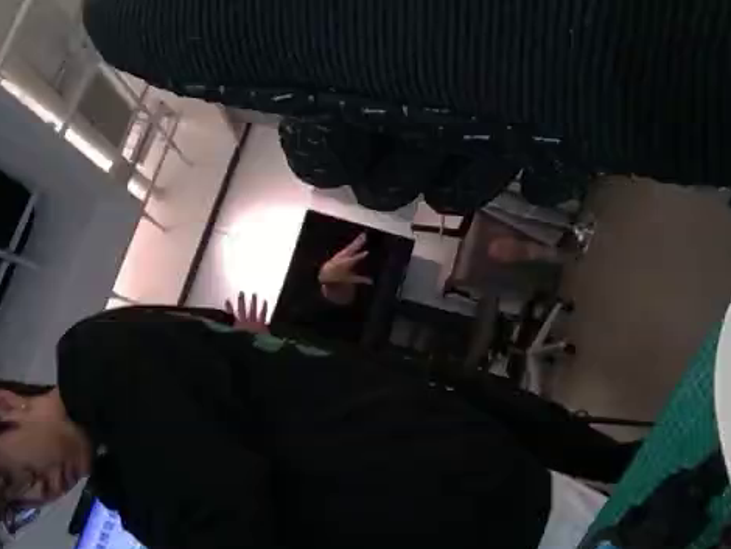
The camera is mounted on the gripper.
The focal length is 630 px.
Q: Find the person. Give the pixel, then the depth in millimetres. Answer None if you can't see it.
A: (282, 476), 679 millimetres
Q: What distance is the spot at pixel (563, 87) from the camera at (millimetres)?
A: 72
